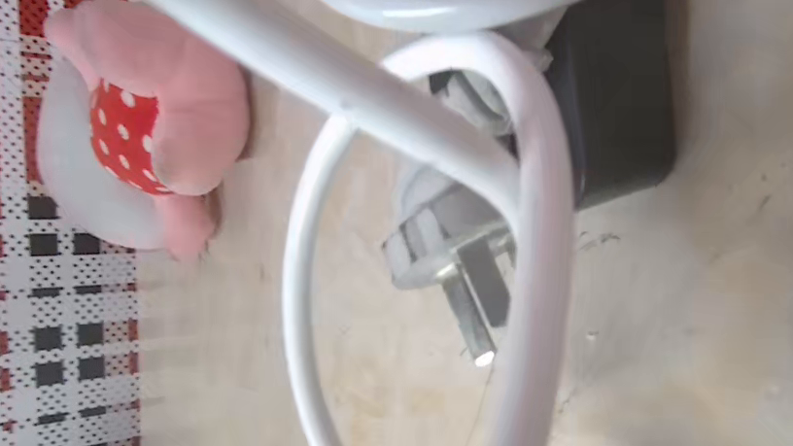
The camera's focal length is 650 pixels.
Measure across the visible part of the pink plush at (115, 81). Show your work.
Actual size ≈ 12.3 cm
Endpoints: (47, 22), (222, 175)
Size in pixels = sqrt((222 - 47)^2 + (175 - 22)^2) = 232 px
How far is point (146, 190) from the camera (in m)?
0.368
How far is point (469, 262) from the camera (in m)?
0.136
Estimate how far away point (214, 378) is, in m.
0.424
